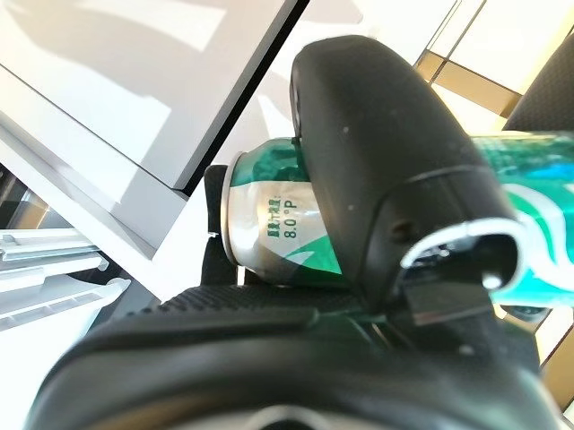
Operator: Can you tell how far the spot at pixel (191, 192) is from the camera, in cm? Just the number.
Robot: 22.6
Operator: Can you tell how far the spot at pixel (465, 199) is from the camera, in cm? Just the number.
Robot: 4.6
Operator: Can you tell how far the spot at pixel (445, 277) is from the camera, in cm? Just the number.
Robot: 5.6
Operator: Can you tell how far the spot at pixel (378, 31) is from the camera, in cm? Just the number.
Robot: 19.0
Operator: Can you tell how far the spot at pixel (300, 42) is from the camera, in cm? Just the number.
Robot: 19.7
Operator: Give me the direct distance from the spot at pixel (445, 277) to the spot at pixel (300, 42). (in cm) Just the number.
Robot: 19.5
